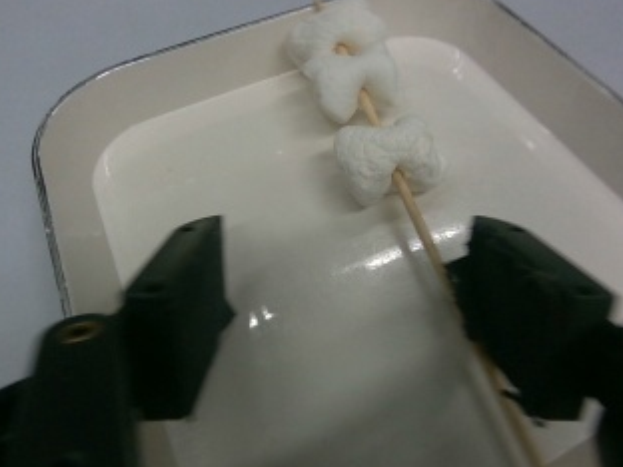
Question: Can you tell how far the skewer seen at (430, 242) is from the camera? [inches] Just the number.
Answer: 4.5

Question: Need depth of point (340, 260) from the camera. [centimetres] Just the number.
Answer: 11.6

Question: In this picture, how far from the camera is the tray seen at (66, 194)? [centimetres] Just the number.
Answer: 11.3

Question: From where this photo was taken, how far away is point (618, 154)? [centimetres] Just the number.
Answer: 12.0

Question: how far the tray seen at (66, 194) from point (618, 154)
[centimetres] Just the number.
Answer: 15.0

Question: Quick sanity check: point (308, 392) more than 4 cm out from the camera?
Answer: Yes.

